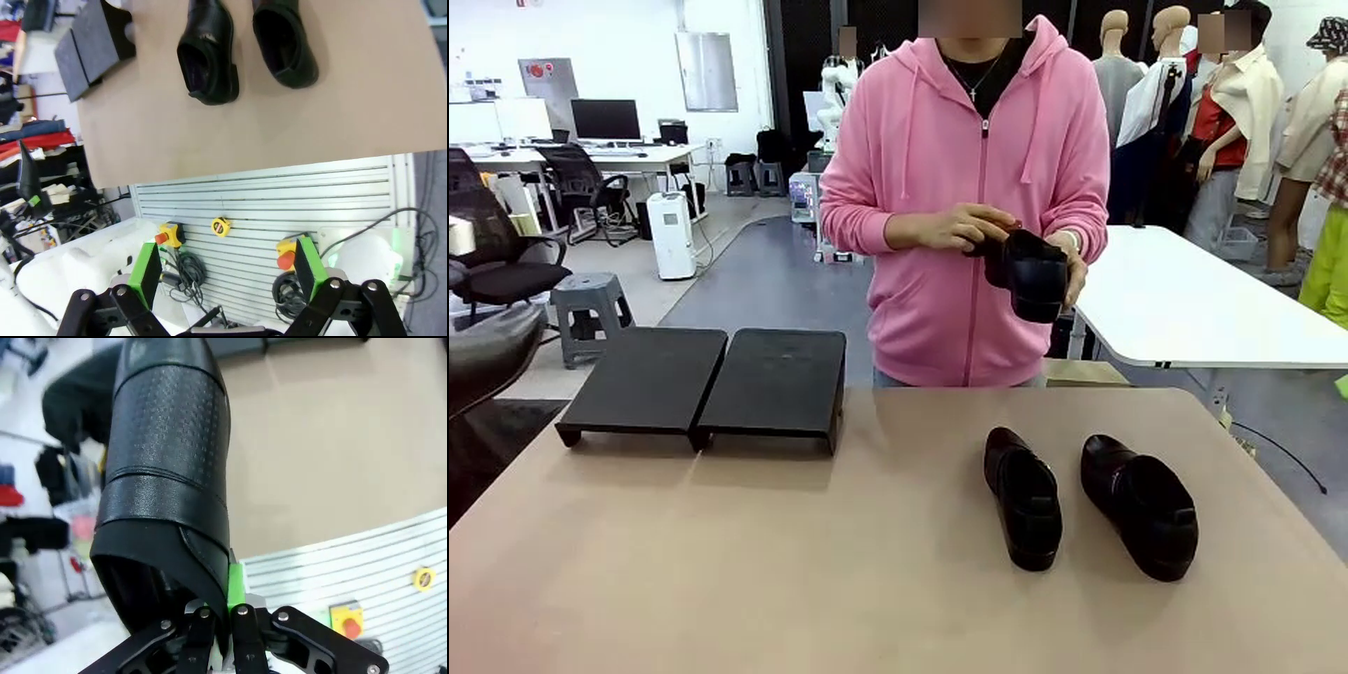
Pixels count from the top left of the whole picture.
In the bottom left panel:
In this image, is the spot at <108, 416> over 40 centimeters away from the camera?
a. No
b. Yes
b

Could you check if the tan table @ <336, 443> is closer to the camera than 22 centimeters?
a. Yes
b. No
b

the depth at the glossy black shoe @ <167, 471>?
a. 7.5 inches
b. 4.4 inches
b

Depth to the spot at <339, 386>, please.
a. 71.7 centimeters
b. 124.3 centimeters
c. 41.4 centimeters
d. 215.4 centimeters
c

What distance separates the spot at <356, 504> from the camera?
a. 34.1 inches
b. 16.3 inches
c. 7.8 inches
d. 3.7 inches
b

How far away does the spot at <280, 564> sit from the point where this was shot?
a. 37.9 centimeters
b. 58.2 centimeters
b

